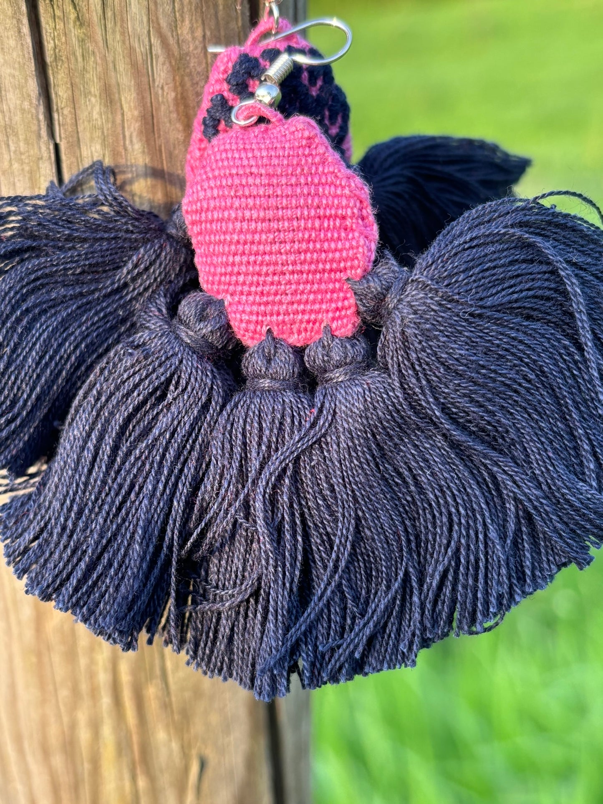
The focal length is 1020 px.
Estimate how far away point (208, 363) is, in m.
0.149
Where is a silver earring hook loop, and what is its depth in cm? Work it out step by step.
Location: (313, 25)
Edges: (261, 43), (351, 38)
Span in the image = √((351 - 261)² + (43 - 38)²) = 90 px
True span ≈ 1.3 cm
Distance = focal length · true span / span in the image = 1020 · 1.3 / 90 = 14.7 cm
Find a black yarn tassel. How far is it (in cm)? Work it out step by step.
Location: (251, 528)
Edges: (238, 682), (270, 334)
Span in the image = √((270 - 238)² + (682 - 334)²) = 349 px
True span ≈ 4.9 cm
Distance = focal length · true span / span in the image = 1020 · 4.9 / 349 = 14.3 cm
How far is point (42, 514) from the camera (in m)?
0.146
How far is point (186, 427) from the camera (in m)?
0.144
